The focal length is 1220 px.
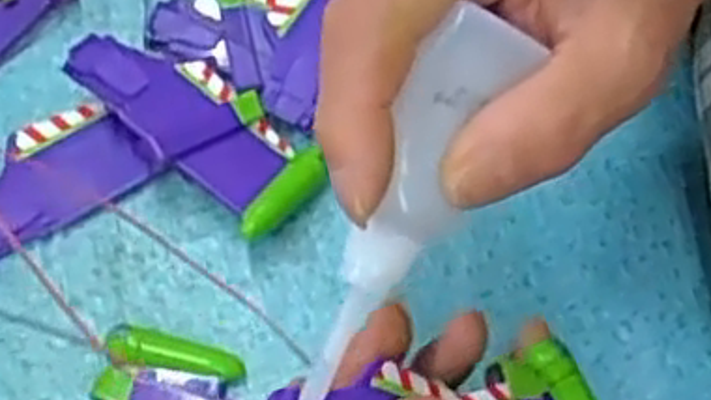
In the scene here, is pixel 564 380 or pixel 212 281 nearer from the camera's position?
pixel 564 380

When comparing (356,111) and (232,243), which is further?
(232,243)

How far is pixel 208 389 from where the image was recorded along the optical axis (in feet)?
1.26

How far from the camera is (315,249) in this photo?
41.1 cm

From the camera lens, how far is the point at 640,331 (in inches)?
15.76

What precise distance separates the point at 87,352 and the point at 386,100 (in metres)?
0.19

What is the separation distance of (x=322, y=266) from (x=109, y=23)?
121 mm

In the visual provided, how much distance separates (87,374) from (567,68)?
8.04 inches

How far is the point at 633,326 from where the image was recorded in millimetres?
401

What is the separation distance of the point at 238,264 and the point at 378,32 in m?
0.18

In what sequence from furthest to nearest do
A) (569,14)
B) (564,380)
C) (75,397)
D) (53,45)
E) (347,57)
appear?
(53,45) > (75,397) > (564,380) > (569,14) > (347,57)

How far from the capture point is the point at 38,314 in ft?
1.30

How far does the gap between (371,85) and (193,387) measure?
6.73 inches

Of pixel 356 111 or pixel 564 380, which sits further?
pixel 564 380

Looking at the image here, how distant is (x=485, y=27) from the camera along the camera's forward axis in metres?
0.26

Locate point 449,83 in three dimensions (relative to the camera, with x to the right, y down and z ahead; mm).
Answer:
(20, -25, 255)

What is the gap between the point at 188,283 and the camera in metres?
0.40

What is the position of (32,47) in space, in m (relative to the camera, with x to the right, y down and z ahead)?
(-0.115, -0.054, 0.433)

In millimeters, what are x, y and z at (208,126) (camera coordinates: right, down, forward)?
(-49, -25, 405)

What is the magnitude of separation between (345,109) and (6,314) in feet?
0.64

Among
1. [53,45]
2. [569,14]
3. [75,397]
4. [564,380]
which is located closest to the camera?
[569,14]

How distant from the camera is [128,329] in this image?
0.39 m

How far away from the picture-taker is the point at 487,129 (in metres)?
0.25
